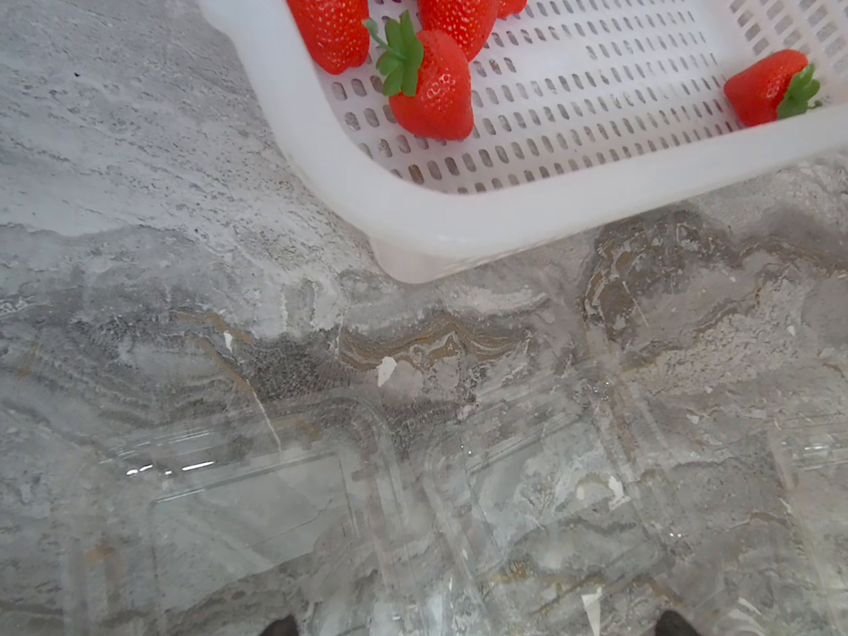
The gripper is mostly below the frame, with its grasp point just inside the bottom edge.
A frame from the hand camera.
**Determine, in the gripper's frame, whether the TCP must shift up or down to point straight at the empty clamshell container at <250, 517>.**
down

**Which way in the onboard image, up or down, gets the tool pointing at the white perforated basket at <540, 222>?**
up

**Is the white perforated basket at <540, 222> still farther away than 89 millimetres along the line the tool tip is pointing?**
no

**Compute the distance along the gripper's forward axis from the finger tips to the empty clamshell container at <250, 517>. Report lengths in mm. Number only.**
62

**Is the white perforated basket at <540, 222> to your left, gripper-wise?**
no

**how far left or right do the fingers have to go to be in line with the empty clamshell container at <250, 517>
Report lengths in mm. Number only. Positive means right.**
-82

